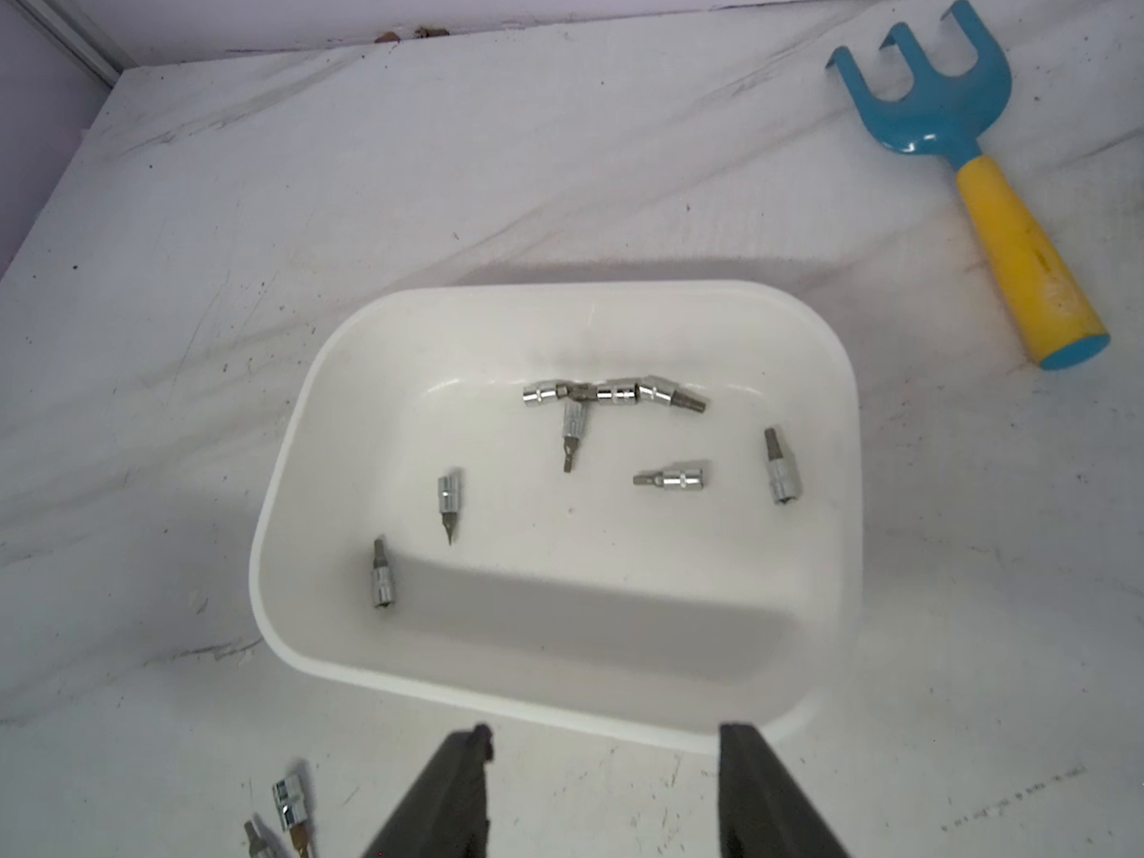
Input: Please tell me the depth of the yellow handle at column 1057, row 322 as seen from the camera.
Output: 23.4 cm
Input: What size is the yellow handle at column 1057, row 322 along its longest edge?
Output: 10.2 cm
